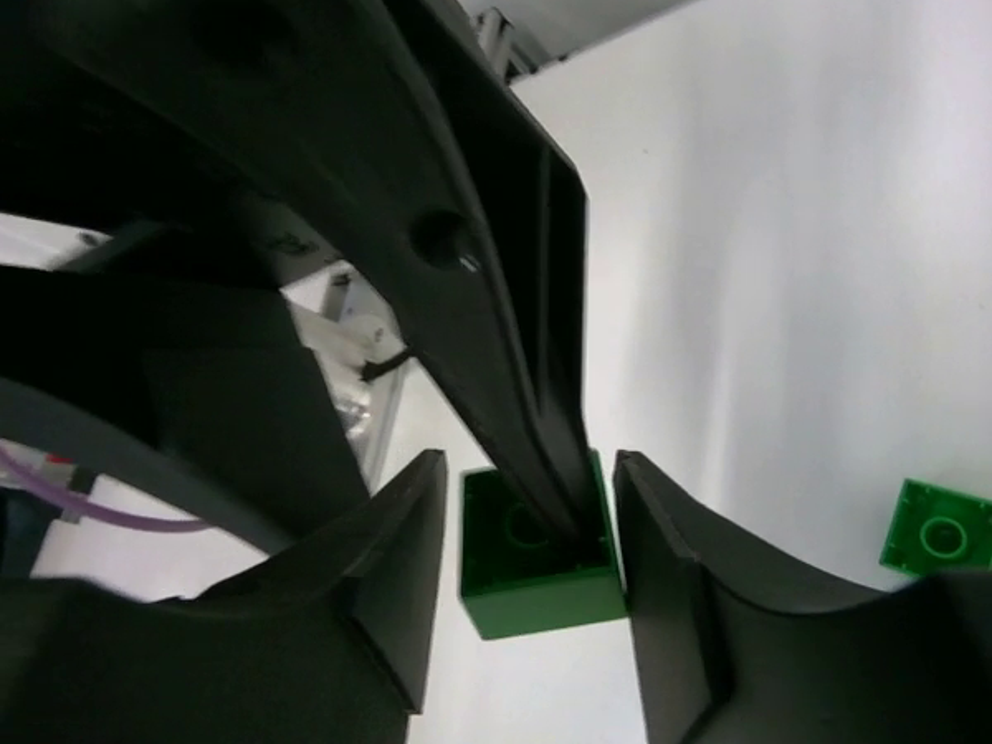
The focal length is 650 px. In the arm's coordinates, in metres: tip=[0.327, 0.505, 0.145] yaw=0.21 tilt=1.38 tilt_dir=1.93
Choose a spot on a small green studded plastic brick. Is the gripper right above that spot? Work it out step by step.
Small green studded plastic brick: at (529, 572)
Where the gripper would land: (760, 569)
Error right in the picture ≈ 0.007 m, after correcting for the viewing angle (in raw pixels, the point is left of the landing spot)
Error up in the picture ≈ -0.025 m
Picture right, in the arm's axes = (cos(yaw), sin(yaw)) = (cos(0.21), sin(0.21)) = (0.978, 0.208)
Picture up, in the arm's axes = (-sin(yaw), cos(yaw)) = (-0.208, 0.978)
Move = error right × picture right + error up × picture up = 0.007 × (0.978, 0.208) + (-0.025) × (-0.208, 0.978) = (0.012, -0.023) m
Target = tip + move = (0.327, 0.505) + (0.012, -0.023) = (0.339, 0.482) m
Distance to move = √(0.012² + (-0.023)²) = 0.026 m
Lined up (within 0.02 m)? 0.026 ≥ 0.02, so no
